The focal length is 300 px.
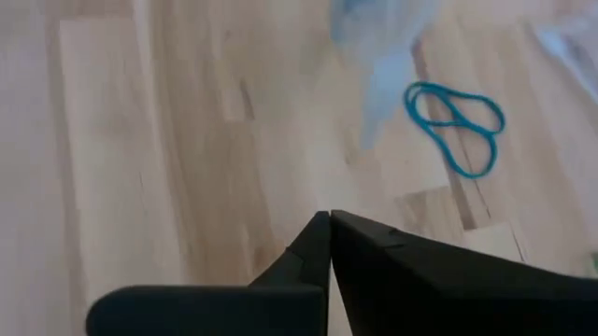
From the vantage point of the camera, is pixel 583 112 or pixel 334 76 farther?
pixel 583 112

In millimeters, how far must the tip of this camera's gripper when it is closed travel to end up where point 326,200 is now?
76

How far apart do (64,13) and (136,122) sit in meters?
0.09

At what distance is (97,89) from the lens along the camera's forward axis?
0.18 meters

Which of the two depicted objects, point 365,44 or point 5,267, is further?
point 365,44

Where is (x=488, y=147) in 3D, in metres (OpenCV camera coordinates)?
(0.129, -0.016, 0.207)

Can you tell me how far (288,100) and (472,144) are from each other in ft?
0.42

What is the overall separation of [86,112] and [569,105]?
0.33m

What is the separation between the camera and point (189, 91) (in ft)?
0.61

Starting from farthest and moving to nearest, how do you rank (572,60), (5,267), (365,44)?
(572,60) > (365,44) > (5,267)

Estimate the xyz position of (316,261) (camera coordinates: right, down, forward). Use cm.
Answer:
(0.4, 2.1, 6.8)

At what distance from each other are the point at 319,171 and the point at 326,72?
6.8 centimetres

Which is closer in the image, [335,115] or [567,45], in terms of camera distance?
[335,115]

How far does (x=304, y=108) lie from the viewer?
0.639 feet

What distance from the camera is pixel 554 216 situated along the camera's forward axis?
203 mm

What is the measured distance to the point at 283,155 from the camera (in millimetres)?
187

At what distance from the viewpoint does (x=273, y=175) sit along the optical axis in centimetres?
18.3

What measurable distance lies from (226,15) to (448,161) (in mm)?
177

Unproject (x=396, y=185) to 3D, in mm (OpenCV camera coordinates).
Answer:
(61, 10, 193)

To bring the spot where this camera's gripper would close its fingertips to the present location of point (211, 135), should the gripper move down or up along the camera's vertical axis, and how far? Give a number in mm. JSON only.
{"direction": "up", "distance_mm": 39}

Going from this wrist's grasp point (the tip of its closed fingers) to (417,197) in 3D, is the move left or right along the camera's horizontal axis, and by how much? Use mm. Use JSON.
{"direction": "right", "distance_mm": 64}

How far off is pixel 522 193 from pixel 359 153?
0.12m

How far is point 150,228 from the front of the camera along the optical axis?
0.17 meters

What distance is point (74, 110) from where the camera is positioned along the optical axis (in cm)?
17.5

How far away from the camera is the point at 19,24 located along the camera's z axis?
0.18 meters

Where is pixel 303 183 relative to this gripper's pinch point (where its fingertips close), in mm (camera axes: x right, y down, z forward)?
(-9, -10, 76)

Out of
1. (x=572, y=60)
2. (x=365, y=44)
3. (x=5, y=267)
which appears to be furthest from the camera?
(x=572, y=60)
